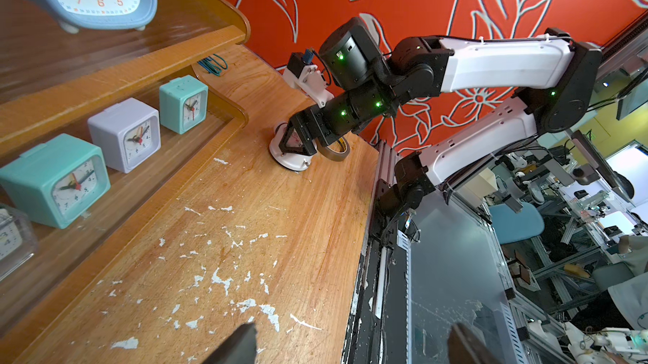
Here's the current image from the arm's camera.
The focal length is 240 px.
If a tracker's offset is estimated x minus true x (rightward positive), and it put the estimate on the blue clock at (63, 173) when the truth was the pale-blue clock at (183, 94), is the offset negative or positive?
negative
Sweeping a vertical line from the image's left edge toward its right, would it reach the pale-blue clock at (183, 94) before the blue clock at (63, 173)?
no
